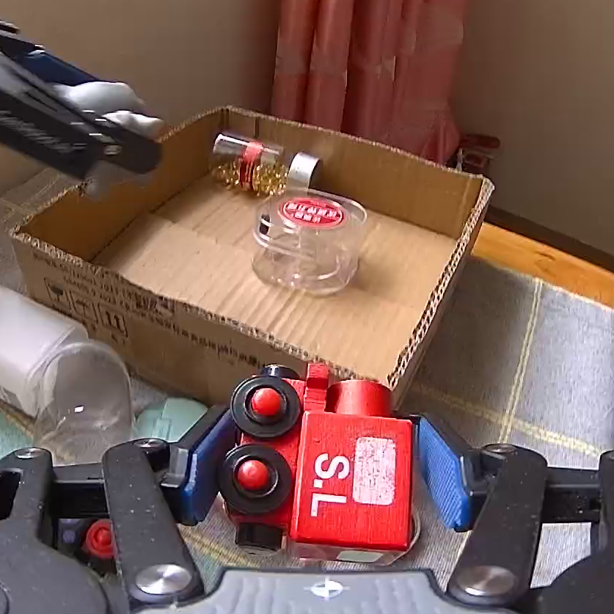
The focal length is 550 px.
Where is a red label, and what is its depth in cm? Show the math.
Pixel: (301, 210)
Edges: (281, 208), (344, 217)
Size in pixels = √((344 − 281)² + (217 − 208)²) = 64 px
Actual size ≈ 4.5 cm
Distance from the camera = focal length × actual size / size in pixels = 550 × 4.5 / 64 = 38.7 cm
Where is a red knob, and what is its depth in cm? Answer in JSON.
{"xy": [265, 399], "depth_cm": 12.6}
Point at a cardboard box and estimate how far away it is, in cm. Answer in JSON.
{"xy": [151, 263], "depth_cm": 38.6}
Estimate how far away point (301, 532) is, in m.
0.11
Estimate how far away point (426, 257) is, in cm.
43.3
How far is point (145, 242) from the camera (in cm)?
40.1
